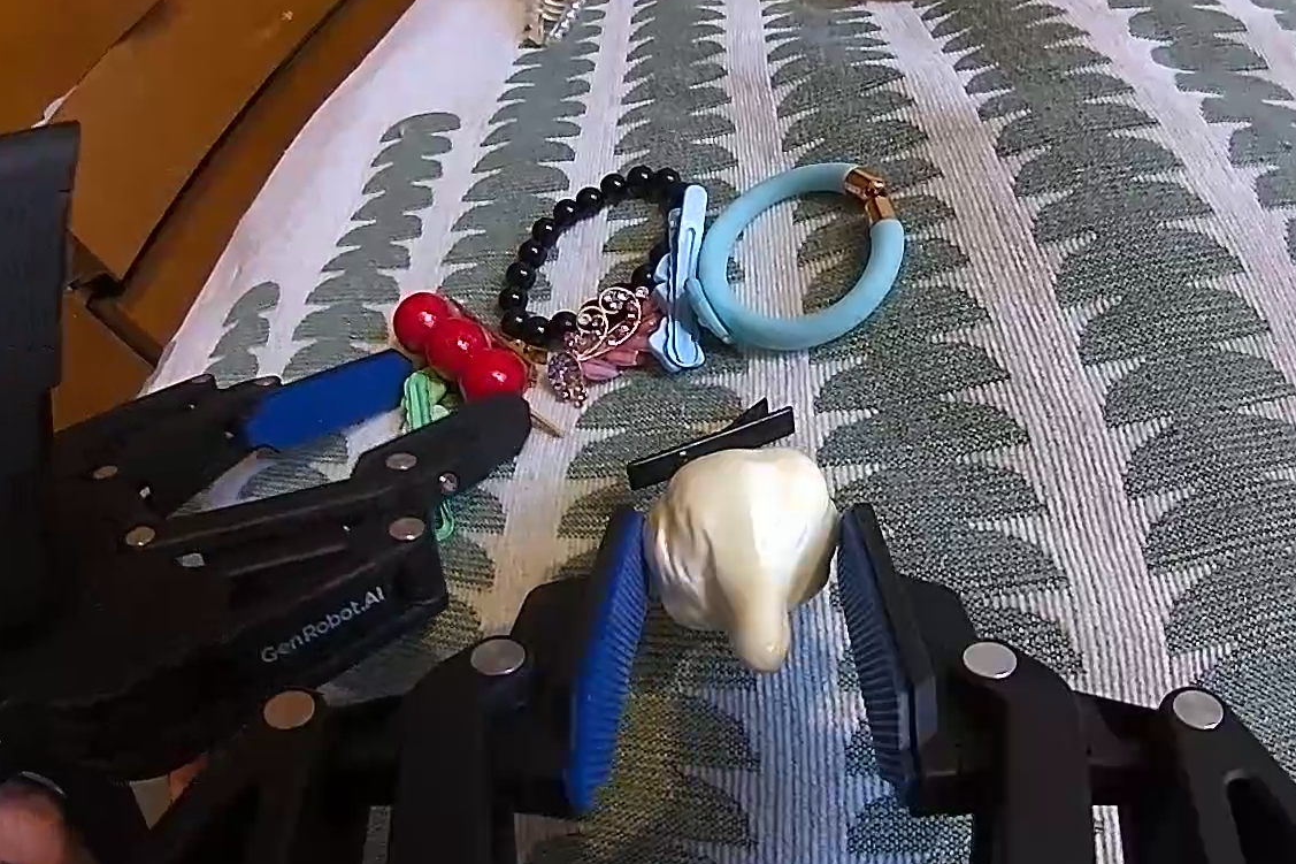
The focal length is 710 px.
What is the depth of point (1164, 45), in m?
0.184
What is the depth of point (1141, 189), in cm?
15.7
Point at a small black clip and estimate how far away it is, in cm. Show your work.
Location: (756, 426)
Endpoints: (626, 474), (791, 412)
Apparent size = sqrt((791 - 626)^2 + (474 - 412)^2) = 176 px
True size: about 4.1 cm
Depth = focal length * true size / apparent size = 710 * 4.1 / 176 = 16.5 cm
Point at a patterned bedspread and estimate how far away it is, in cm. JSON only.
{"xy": [1260, 369], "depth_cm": 12.7}
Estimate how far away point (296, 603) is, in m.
0.093
